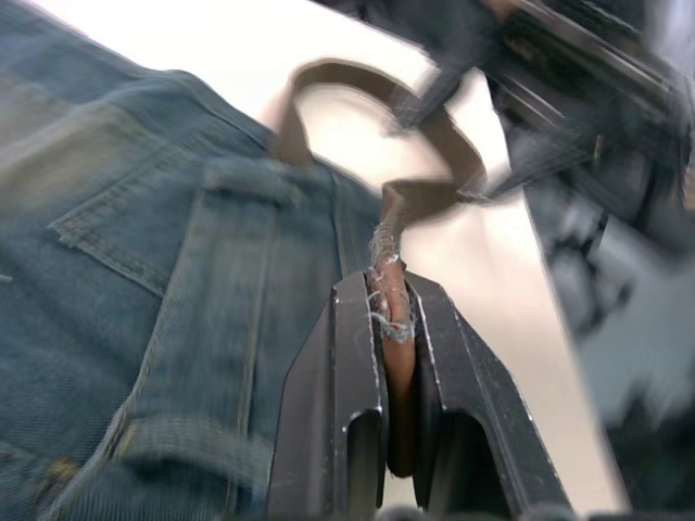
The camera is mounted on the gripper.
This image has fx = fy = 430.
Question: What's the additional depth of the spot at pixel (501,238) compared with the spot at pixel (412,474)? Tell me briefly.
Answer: Around 26.4 cm, I think.

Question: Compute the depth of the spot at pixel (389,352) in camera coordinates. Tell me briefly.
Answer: 6.8 cm from the camera.

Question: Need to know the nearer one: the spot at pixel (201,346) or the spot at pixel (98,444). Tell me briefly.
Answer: The spot at pixel (98,444), it seems.

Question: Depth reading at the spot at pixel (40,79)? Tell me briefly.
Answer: That's 25.4 cm.

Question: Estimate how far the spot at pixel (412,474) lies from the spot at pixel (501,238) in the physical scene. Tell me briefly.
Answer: Roughly 29.1 cm.

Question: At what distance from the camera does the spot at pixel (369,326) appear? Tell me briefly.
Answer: It's 6.9 cm away.

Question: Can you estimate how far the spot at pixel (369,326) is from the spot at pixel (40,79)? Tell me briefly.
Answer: About 28.6 cm apart.

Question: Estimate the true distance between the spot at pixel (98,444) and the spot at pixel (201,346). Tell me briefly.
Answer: It comes to 4.5 cm.

